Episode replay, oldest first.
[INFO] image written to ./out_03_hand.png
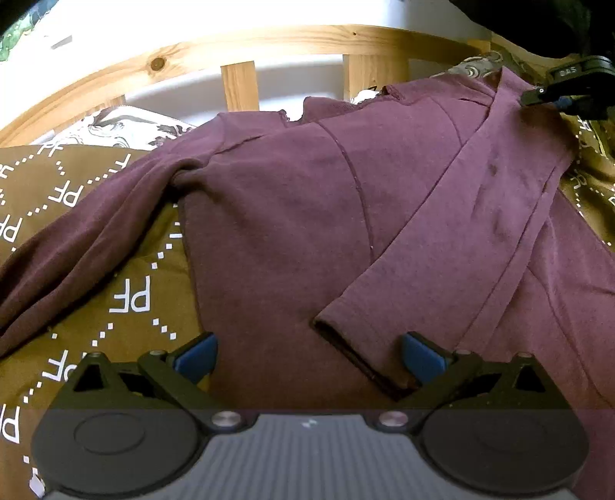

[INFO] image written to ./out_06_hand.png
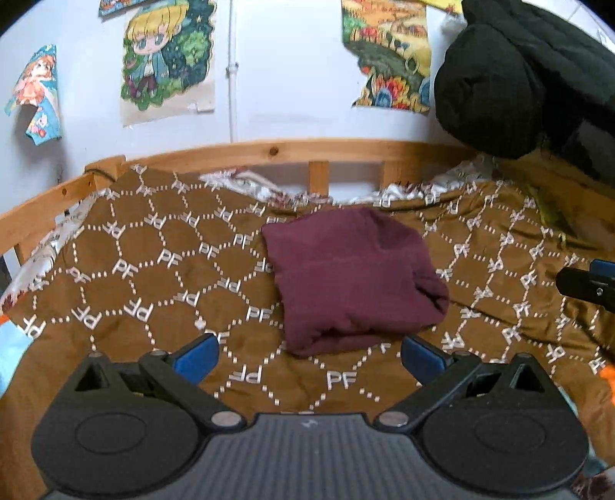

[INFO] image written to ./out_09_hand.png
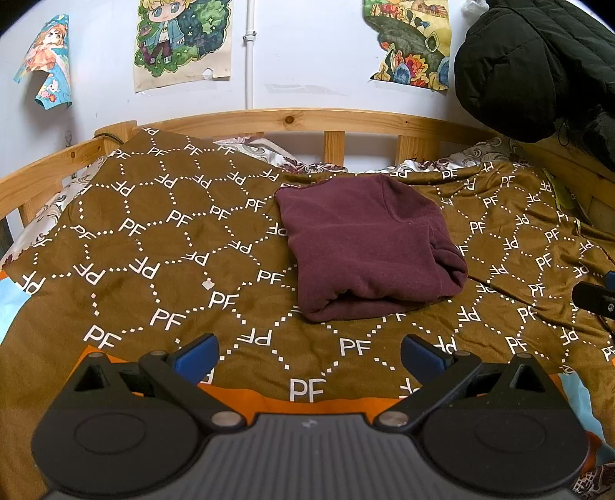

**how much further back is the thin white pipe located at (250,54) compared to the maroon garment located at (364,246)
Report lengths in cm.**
21.9 cm

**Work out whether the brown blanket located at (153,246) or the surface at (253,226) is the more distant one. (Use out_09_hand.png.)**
the surface at (253,226)

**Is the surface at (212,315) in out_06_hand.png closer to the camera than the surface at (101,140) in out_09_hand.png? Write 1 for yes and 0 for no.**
1

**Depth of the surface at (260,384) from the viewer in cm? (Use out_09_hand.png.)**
23.3 cm

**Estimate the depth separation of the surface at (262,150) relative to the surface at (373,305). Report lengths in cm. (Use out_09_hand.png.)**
28.6 cm

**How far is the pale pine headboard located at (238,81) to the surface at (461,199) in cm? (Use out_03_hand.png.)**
32.2 cm

